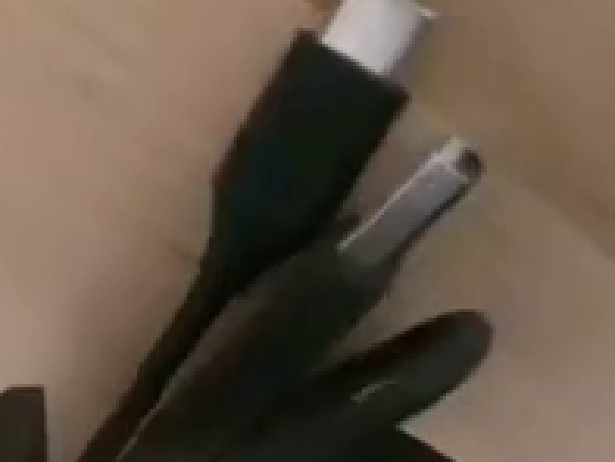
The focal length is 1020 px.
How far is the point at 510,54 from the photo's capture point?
96mm

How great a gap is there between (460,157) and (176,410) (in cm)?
3.6

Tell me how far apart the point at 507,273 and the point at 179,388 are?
3.4 centimetres

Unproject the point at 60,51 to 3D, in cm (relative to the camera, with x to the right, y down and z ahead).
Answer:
(-2.4, -1.8, 9.8)

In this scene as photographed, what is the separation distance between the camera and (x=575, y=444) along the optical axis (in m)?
0.110

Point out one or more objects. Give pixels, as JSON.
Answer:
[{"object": "bundled black USB cable", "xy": [291, 182]}]

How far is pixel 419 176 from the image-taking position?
9.7cm

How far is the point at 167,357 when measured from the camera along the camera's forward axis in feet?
0.347

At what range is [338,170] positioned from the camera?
9.5 centimetres

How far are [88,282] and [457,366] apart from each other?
0.127ft

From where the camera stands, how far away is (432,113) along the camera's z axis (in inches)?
3.86

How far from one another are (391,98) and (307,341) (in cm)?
2.3

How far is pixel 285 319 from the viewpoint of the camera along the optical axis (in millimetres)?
95

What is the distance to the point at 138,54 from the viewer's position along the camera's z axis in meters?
0.097

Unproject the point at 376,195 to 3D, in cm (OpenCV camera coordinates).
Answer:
(0.6, -0.3, 10.0)
